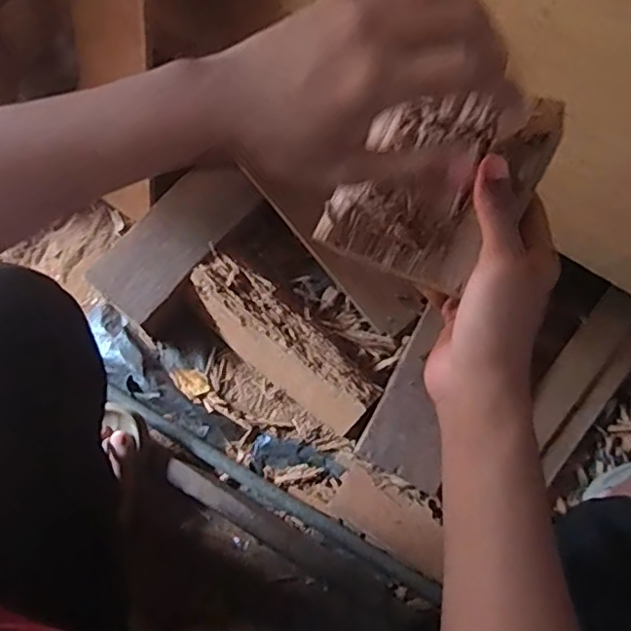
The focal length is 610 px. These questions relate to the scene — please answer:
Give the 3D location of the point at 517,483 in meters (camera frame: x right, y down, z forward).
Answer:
(0.109, 0.091, 0.330)

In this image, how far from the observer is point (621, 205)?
0.770 meters

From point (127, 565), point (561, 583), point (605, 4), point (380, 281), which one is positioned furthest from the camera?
point (380, 281)

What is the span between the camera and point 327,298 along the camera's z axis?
92.3cm

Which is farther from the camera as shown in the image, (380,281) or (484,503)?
(380,281)

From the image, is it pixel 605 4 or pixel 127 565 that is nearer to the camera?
pixel 605 4

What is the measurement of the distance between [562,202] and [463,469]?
1.827 feet

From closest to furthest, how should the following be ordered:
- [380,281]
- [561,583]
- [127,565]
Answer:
[561,583] < [127,565] < [380,281]

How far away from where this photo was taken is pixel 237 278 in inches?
34.44

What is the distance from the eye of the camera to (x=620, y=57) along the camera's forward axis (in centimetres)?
61.8

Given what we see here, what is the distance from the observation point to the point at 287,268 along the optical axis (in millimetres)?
935

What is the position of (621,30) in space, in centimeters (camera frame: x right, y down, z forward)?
(29.9, -27.8, 59.4)

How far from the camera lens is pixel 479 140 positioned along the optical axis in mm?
372

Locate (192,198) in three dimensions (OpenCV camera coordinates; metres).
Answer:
(-0.183, -0.174, 0.904)

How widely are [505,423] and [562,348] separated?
60.7 cm

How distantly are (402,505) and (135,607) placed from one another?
1.214ft

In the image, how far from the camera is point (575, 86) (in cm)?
66.6

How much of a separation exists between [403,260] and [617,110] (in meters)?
0.439

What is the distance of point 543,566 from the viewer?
1.046ft

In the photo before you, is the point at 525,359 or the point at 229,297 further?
the point at 229,297

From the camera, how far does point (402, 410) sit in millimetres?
823

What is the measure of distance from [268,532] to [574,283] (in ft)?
1.886

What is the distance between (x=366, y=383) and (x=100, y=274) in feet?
1.347
